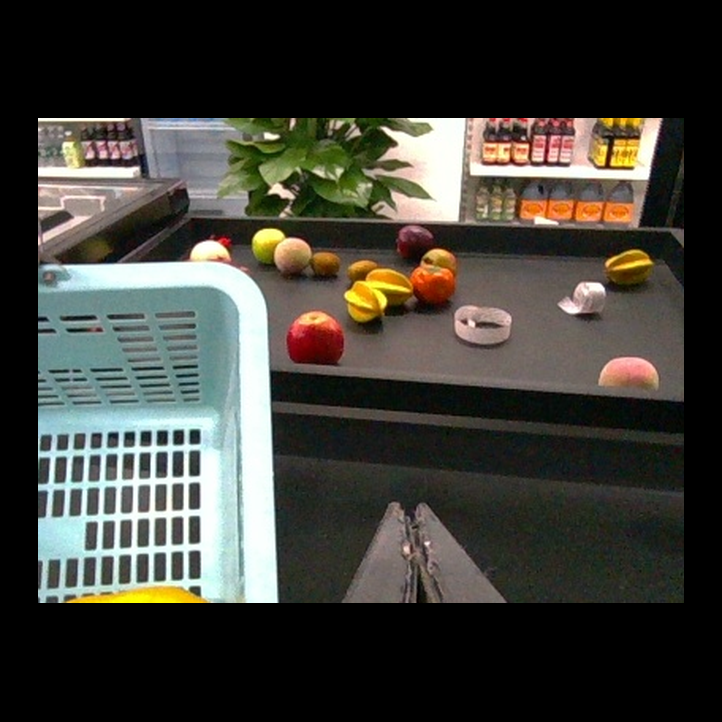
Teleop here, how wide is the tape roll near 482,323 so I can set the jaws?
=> The tape roll near 482,323: about 3.9 in.
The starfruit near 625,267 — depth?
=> Close to 49.9 in.
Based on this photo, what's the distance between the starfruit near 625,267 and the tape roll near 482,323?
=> It's about 14.7 in.
